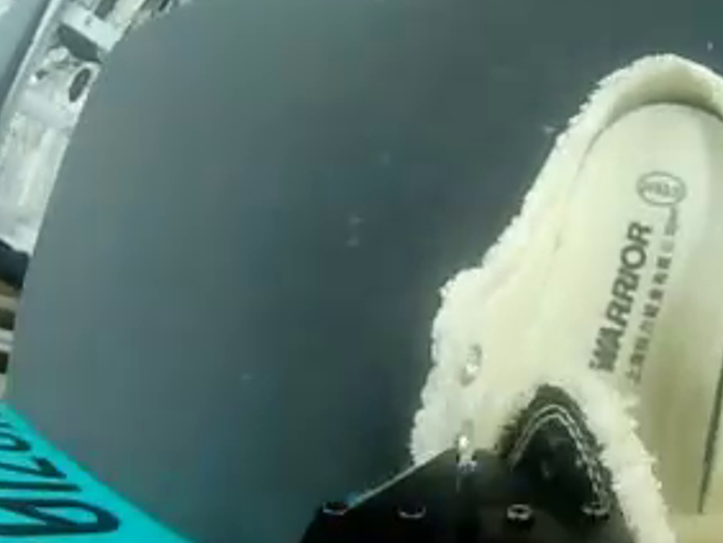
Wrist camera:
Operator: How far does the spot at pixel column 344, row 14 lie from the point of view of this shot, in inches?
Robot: 12.3 in.
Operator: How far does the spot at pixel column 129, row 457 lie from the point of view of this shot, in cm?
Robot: 31.5 cm.
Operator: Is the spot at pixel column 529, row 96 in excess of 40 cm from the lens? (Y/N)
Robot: N.
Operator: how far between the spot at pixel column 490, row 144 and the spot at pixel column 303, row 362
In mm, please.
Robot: 134 mm.
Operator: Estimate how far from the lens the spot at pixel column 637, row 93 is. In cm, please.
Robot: 16.0 cm.
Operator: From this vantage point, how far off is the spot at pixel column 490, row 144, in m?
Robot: 0.233 m.
